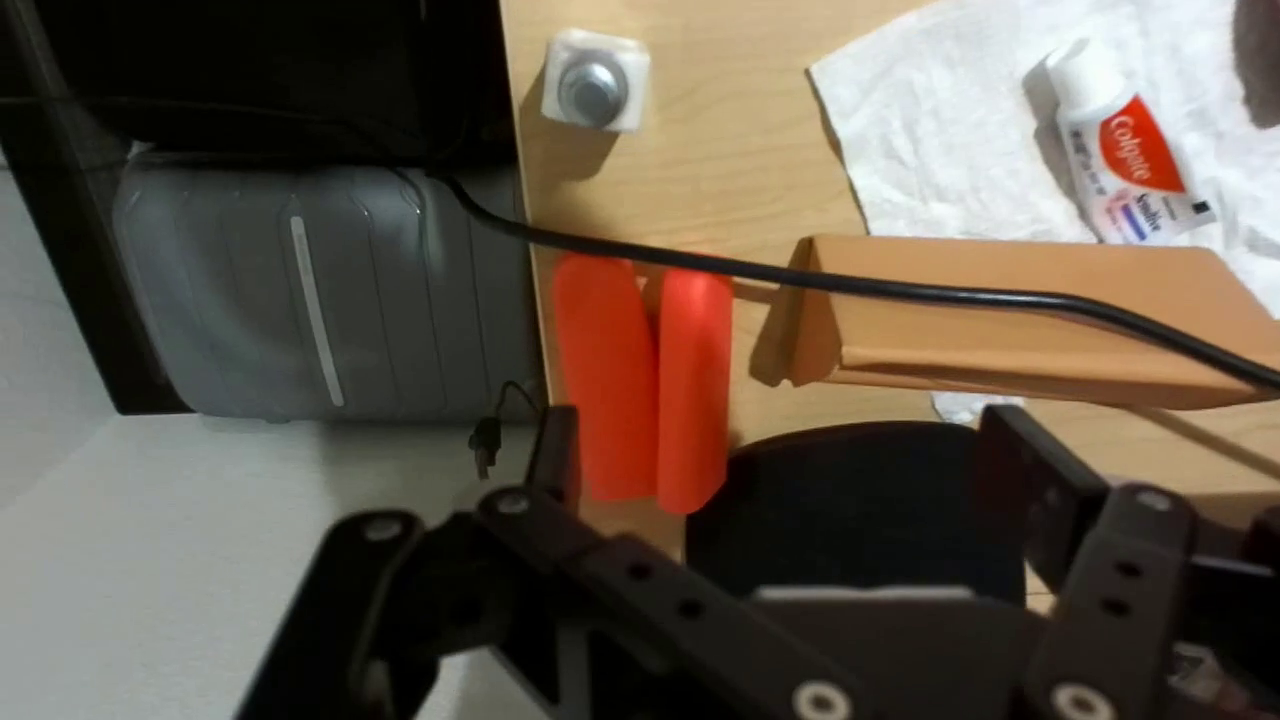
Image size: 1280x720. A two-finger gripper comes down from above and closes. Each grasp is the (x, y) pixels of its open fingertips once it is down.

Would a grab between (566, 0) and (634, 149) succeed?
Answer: Yes

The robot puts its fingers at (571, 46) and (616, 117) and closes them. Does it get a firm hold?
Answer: No

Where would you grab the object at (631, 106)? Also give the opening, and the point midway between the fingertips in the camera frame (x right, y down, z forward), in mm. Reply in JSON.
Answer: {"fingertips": [[589, 148], [609, 0]], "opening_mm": 47, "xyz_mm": [-16, -96, 248]}

